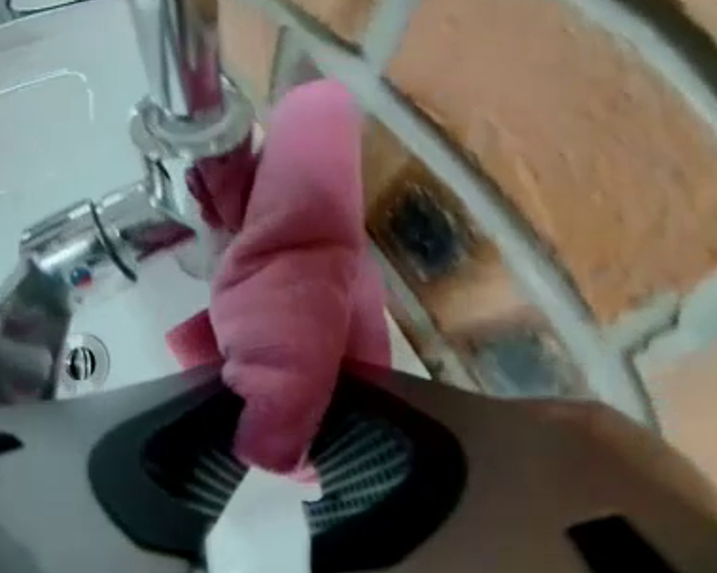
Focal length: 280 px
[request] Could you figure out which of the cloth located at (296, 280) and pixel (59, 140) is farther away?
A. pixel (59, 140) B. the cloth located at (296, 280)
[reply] A. pixel (59, 140)
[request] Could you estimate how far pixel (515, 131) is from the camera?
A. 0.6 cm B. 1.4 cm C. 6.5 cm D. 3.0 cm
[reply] C. 6.5 cm
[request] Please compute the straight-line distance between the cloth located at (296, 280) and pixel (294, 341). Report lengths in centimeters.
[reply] 1.9 cm
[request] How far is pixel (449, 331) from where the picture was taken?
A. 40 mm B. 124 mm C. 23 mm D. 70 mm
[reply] B. 124 mm
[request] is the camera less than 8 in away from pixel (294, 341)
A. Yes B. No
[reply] A. Yes
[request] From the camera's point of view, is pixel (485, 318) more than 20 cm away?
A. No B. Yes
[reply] A. No
